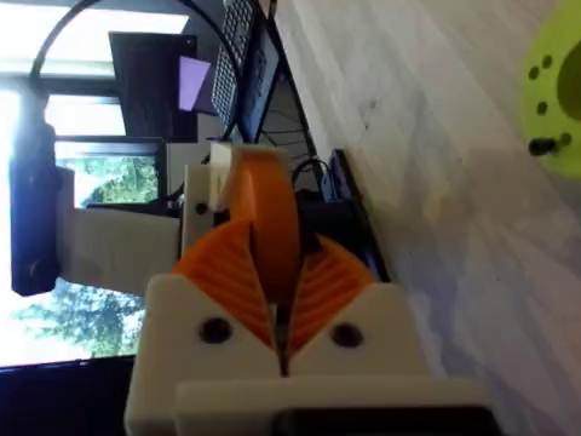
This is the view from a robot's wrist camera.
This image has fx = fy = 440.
Query: Depth to pixel x=529, y=70, please. [centimetres]
Result: ~22.8 centimeters
Query: How far into the scene is pixel x=213, y=213, counting from the camera, in centimetres?
Result: ~26.7 centimeters
Query: pixel x=431, y=53 further from lens than pixel x=516, y=136
Reply YES or NO.
Result: YES
Query: Distance from camera to pixel x=241, y=46: does it exceed 60 centimeters? Reply YES or NO.
Result: YES
Query: How far from the camera would you say pixel x=349, y=218 is, in centimetres?
Result: ~47.0 centimeters
Query: Estimate depth: pixel x=522, y=30. [centimetres]
Result: ~25.7 centimeters
